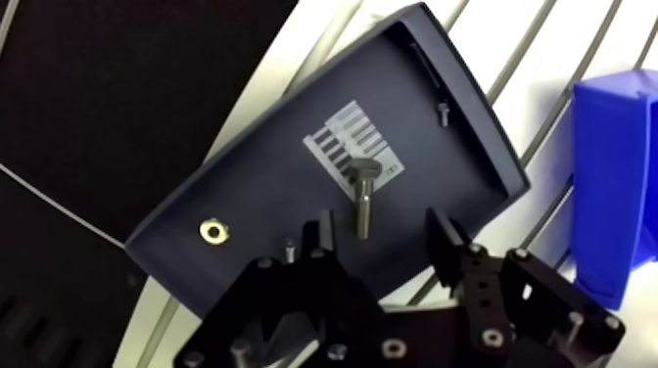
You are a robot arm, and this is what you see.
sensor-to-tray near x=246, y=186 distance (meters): 0.214
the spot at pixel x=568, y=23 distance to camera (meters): 0.188
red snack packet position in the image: Not in this picture
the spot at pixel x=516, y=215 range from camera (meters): 0.238
